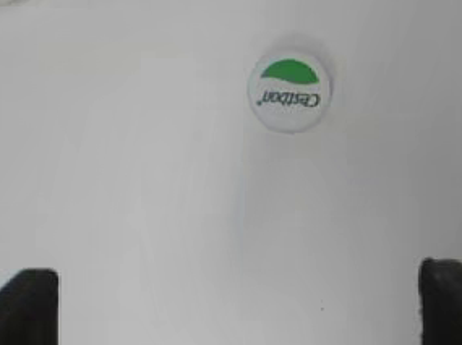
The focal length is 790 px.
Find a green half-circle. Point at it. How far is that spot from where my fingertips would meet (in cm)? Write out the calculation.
Where the fingertips would meet: pixel (239, 327), depth ≈ 12.1 cm
Green half-circle: pixel (290, 70), depth ≈ 29.6 cm
Ahead = object depth - fingertip depth = 29.6 - 12.1 = 17.5 cm
Right of the fingertips ≈ 1.7 cm
Down from the fingertips ≈ -5.9 cm
Distance = √(ahead² + right² + down²) = √(17.5² + 1.7² + (-5.9)²) = 18.5 cm
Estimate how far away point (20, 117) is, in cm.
31.8
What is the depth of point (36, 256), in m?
0.318
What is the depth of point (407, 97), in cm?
30.5
